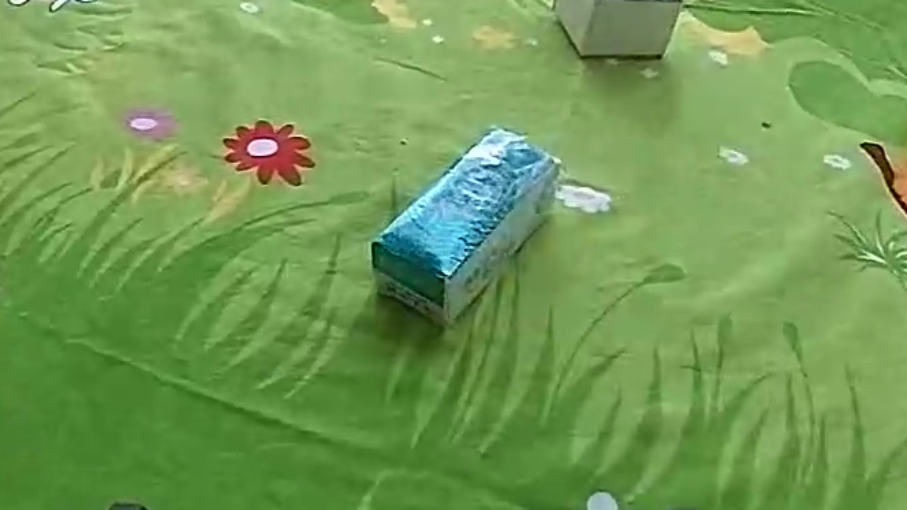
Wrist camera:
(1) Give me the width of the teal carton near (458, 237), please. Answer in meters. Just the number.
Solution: 0.037
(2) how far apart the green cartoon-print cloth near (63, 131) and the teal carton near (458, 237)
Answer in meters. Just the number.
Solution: 0.186
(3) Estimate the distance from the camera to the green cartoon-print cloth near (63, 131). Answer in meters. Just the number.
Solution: 0.340
